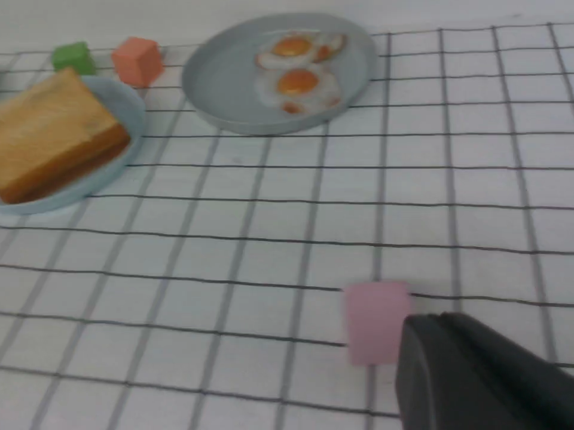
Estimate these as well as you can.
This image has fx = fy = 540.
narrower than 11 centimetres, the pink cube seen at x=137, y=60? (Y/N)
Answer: Y.
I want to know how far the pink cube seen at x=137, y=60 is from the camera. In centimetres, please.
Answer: About 55.1 centimetres from the camera.
